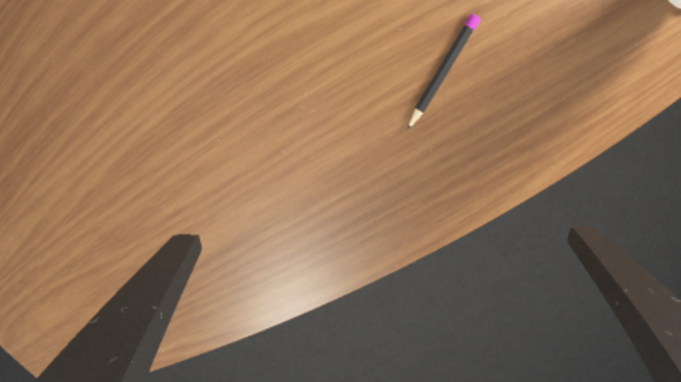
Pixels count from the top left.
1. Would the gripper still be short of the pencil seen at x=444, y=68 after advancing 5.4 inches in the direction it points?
yes
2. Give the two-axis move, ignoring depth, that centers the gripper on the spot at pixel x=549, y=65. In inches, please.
7 inches to the right, 0 inches up
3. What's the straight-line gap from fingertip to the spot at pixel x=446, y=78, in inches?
10 inches
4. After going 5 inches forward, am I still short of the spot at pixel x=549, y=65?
yes
